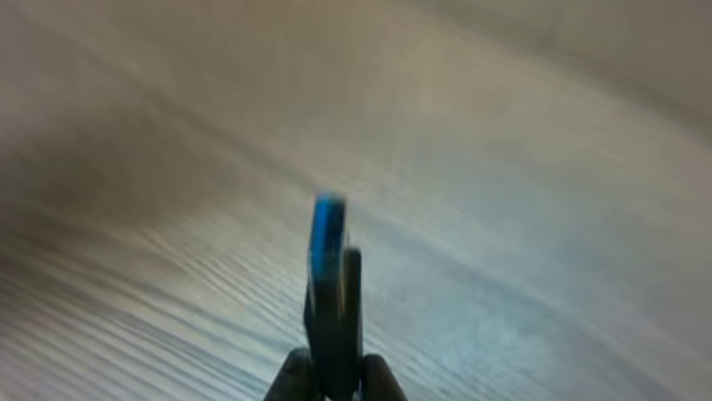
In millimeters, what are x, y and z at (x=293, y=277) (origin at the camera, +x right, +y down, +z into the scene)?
(-38, 47, 332)

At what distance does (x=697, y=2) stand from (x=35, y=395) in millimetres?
431

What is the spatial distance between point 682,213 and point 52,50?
17.35 inches

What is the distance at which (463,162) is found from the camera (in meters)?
0.346

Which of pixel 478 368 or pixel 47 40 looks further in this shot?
pixel 47 40

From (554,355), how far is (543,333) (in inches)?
0.52

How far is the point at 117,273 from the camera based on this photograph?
33.8 cm

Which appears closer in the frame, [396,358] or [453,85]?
[396,358]

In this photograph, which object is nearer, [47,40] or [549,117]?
[549,117]

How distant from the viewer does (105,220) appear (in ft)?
1.142

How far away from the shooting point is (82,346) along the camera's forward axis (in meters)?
0.327

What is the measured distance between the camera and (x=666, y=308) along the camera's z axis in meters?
0.315

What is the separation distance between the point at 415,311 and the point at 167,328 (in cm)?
15.0

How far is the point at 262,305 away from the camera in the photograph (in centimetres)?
32.9

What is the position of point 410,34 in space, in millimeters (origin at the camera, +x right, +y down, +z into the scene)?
(38, -117, 374)

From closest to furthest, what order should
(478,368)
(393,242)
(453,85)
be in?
1. (478,368)
2. (393,242)
3. (453,85)

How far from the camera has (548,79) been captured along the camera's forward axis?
0.359 m

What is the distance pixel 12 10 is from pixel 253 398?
33.6 centimetres

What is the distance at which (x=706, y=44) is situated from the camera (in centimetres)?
29.5

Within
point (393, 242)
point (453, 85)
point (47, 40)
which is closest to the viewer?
point (393, 242)

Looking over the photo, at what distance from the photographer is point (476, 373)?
31.1 centimetres

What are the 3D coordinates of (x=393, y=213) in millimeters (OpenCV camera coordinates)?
(23, 8, 339)

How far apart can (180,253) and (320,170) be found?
102mm
